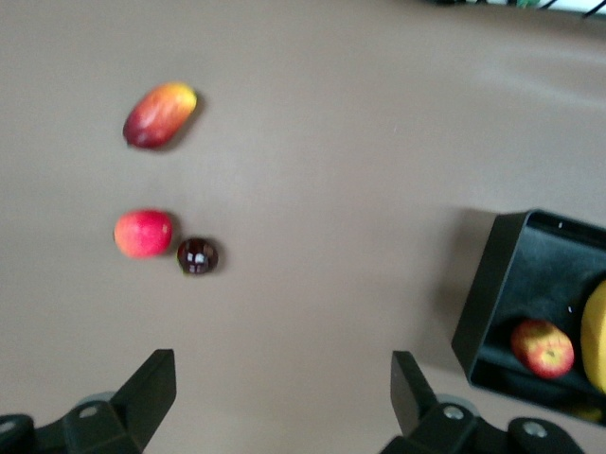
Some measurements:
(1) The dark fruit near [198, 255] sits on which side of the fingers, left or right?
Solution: left
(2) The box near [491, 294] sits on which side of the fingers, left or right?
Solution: right
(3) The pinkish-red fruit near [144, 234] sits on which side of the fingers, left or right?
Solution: left
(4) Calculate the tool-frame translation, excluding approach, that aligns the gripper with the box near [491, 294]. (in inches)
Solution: right: 10.0 inches; down: 1.9 inches
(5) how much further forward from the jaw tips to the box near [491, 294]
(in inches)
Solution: about 12.2 inches
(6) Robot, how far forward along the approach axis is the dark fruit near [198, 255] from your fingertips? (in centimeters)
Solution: about 37.0 centimeters
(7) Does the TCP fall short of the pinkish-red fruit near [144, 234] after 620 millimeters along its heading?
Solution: nope
